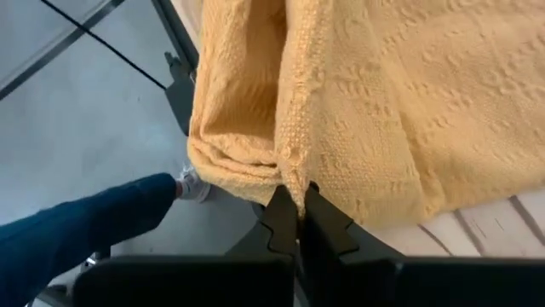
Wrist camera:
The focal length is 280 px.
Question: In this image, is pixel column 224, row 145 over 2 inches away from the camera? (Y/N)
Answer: Y.

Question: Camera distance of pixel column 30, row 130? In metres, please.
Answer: Around 1.379 metres.

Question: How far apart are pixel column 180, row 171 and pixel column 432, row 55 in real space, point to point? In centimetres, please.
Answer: Around 101.1 centimetres.

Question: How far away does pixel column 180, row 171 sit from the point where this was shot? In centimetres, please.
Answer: Around 106.7 centimetres.

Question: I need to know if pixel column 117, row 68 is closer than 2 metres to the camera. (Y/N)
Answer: Y.

